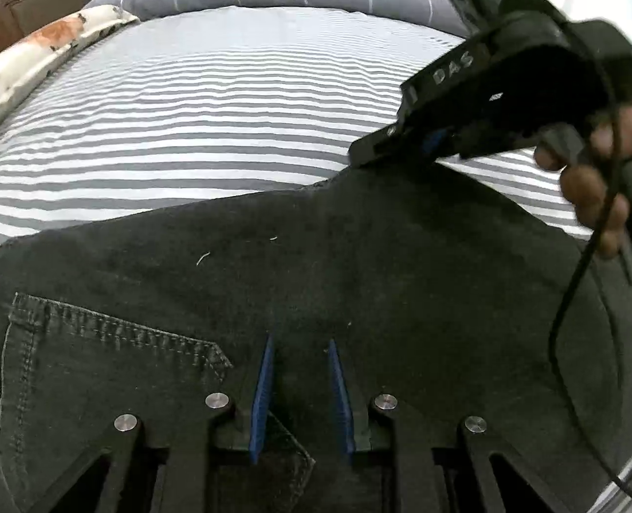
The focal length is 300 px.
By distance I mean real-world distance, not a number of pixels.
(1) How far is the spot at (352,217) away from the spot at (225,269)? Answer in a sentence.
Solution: As the crow flies, the spot at (352,217) to the spot at (225,269) is 7.2 centimeters.
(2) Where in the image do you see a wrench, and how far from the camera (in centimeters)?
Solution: This image doesn't seem to have a wrench in it.
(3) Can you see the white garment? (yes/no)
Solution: no
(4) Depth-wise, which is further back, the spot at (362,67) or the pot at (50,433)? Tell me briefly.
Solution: This photo doesn't show any pot.
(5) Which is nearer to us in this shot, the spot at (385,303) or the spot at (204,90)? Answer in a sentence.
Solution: Of the two, the spot at (385,303) and the spot at (204,90), the one nearest the camera is the spot at (385,303).
